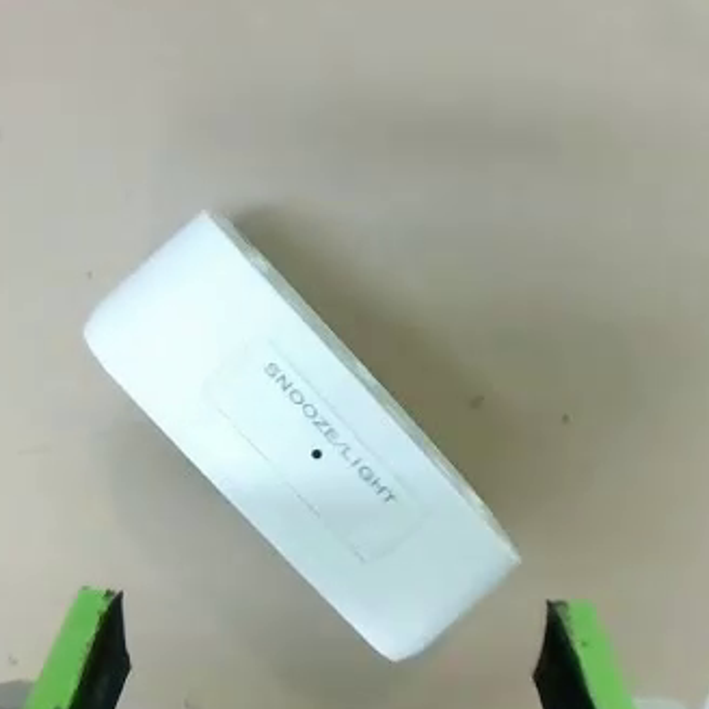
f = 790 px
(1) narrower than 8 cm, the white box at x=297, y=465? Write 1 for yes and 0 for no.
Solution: 1
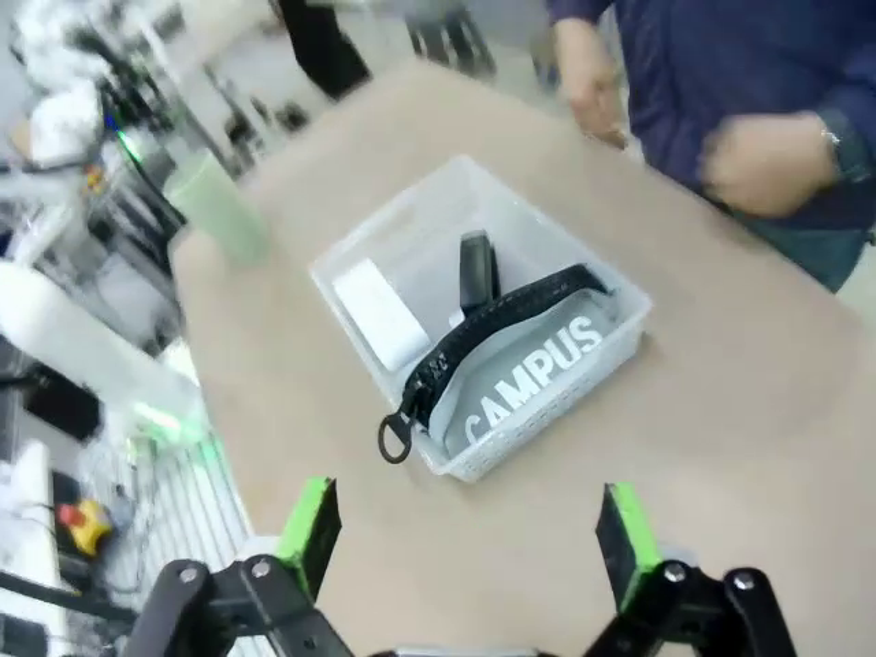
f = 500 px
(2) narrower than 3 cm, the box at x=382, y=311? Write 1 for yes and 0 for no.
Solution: 0
